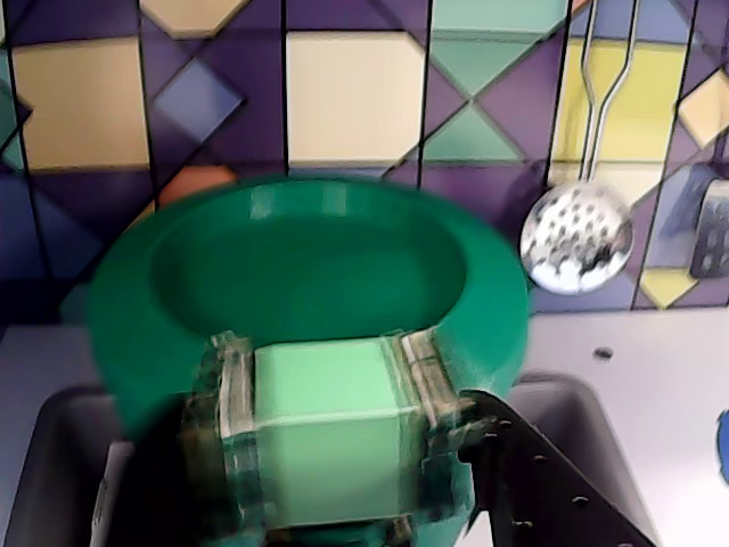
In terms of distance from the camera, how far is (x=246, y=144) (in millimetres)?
326

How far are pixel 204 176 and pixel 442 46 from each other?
119mm

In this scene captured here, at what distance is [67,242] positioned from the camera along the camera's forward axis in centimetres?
33.7

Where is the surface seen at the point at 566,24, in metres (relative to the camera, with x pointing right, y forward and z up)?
(0.077, 0.322, 0.108)

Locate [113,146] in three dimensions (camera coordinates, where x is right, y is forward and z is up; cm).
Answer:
(-12.0, 31.7, 5.4)

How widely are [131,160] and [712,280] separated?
30.8 cm

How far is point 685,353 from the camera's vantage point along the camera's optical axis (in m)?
0.383

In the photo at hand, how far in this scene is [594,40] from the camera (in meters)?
0.327

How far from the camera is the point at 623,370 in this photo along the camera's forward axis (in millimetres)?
369

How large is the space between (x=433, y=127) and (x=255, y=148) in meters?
0.080

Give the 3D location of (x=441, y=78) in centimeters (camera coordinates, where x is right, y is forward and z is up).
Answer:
(2.2, 32.5, 8.4)

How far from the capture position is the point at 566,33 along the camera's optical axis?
1.061ft

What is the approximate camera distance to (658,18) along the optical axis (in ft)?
1.072

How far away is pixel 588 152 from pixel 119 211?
221mm

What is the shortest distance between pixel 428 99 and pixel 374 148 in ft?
0.107

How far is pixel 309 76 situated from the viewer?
0.316m

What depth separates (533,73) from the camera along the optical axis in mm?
330

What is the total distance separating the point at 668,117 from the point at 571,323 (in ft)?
0.389
